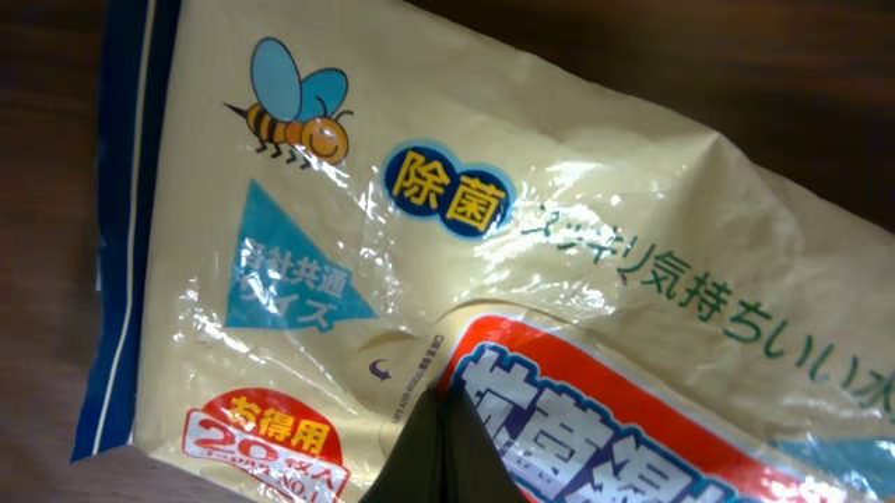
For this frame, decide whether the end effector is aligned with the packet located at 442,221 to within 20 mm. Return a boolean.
False
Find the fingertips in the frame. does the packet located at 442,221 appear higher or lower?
Higher
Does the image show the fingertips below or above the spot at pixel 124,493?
Above
